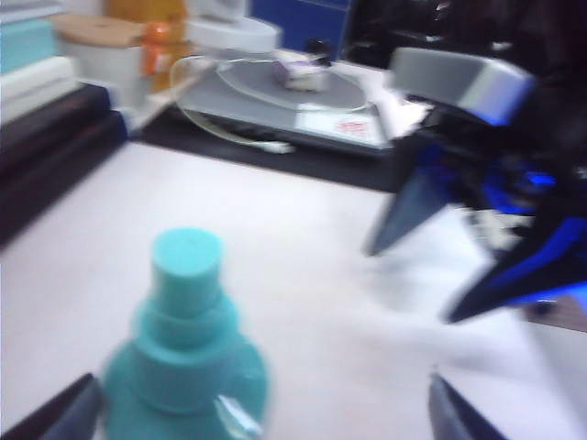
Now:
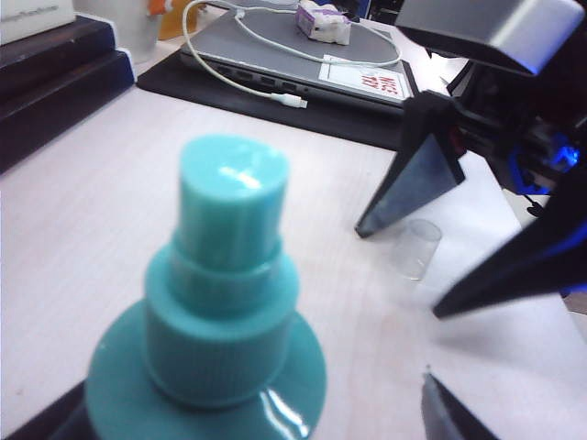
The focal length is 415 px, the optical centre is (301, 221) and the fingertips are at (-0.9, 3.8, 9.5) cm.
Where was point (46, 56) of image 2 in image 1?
[53, 124]
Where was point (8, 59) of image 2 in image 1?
[23, 129]
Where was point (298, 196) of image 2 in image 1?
[292, 232]
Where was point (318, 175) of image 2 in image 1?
[304, 214]
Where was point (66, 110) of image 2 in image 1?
[72, 168]
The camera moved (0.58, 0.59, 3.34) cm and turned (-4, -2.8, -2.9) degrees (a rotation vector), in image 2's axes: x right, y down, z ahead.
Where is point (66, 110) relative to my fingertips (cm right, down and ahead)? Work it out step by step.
Match in image 1: (72, 168)
Lens distortion: small
Corrected for the turn = (72, 168) rotated by (4, 2.8, 2.9) degrees = (99, 129)
Disparity in x = 99 - 66 = 33 px
Pixels from centre = 99 - 301 = -202 px
Depth = (focal length * move right - pixels from centre * move ahead) / disparity = (415 * 0.58 - (-202) * 3.34) / 33 = (240.7 - (-674.68)) / 33 = 915.38 / 33 = 27.7 cm
Right of the camera = (x - centre x) * depth / focal length = (66 - 301) * 27.7 / 415 = -15.7 cm
Down from the camera = (y - centre y) * depth / focal length = (110 - 221) * 27.7 / 415 = -7.4 cm
Offset = (right, down, depth) - fingertips = (-15.7, -7.4, 27.7) - (-0.9, 3.8, 9.5) = (-14.8, -11.2, 18.2) cm
Would closing now pinch that exact spot? no
